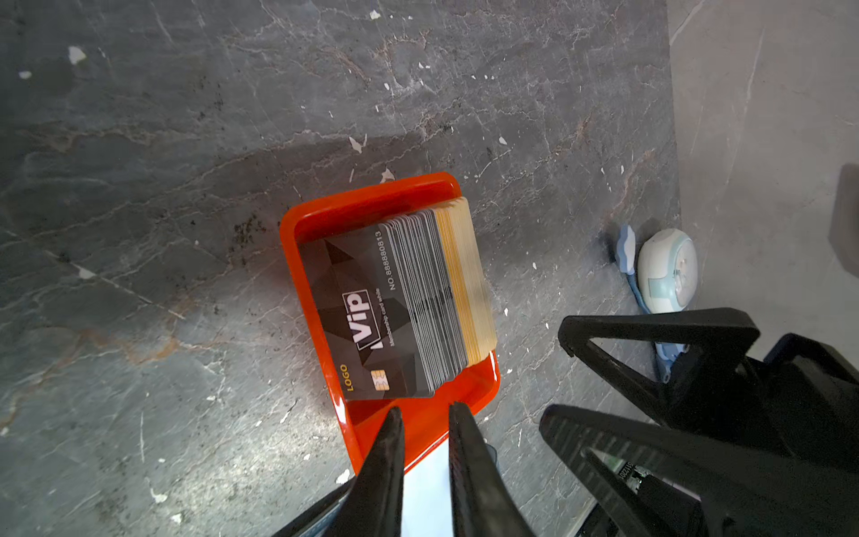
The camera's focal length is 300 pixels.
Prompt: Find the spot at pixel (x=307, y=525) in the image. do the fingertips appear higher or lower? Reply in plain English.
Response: The fingertips are higher in the image.

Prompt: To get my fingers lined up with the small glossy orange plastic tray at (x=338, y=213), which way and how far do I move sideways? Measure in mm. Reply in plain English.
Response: Compared with the fingertips, the small glossy orange plastic tray sits off to the side by 40mm to the left.

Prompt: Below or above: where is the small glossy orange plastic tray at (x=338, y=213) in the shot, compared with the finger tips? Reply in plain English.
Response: The small glossy orange plastic tray at (x=338, y=213) appears above the finger tips in the shot.

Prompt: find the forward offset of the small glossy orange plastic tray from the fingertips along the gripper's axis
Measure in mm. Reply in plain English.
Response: Only counting the approach direction, the small glossy orange plastic tray is forward of the fingertip plane by 70mm.

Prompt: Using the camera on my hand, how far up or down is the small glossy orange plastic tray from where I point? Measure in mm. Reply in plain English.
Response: The up/down offset of the small glossy orange plastic tray from the tool axis, in the gripper frame, is 42mm up.

